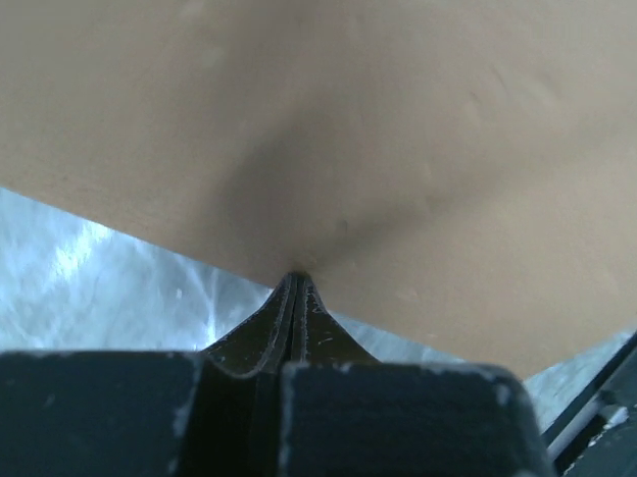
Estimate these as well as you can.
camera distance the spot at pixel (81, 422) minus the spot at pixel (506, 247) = -156mm
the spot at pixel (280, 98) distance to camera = 153mm
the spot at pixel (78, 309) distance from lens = 180mm
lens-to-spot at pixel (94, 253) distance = 178mm
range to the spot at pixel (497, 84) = 165mm
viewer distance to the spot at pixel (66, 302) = 178mm
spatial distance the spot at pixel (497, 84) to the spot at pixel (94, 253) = 189mm
